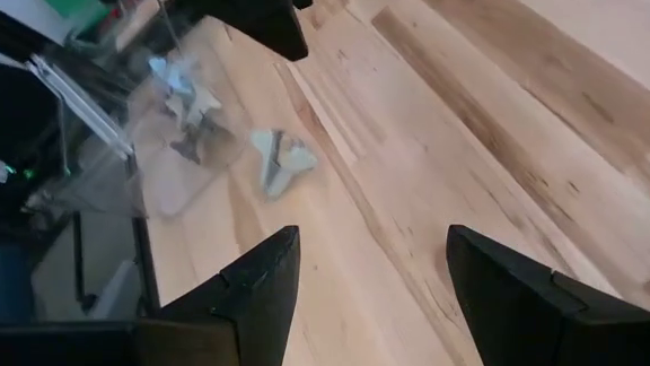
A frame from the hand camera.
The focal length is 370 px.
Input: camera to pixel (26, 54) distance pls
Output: 44.0 centimetres
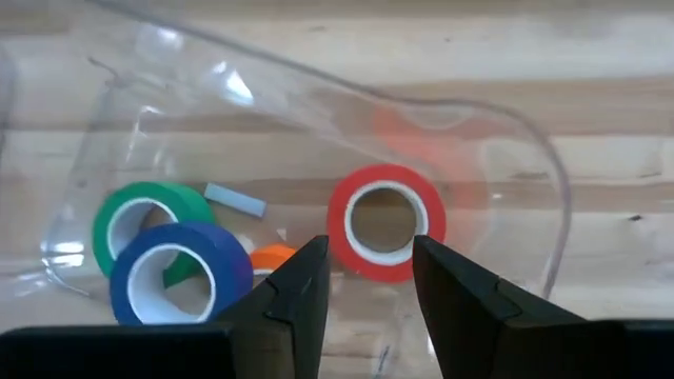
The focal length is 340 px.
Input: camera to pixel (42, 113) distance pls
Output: 22.2 centimetres
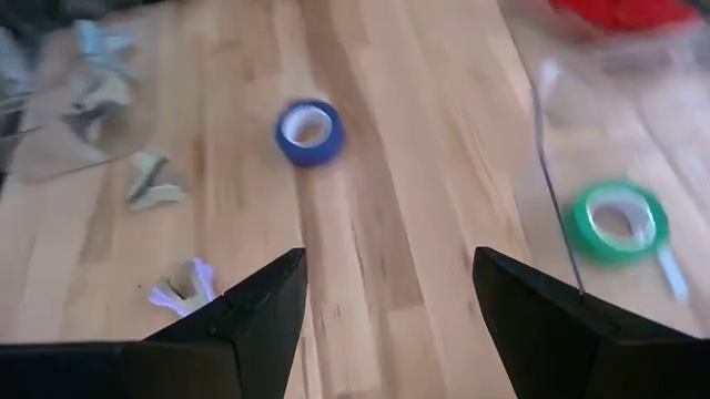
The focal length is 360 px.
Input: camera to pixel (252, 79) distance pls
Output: 39.6 centimetres
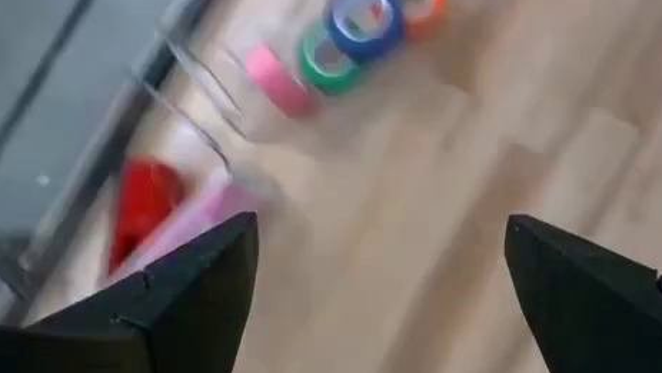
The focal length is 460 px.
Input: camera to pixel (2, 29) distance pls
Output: 188.3 centimetres
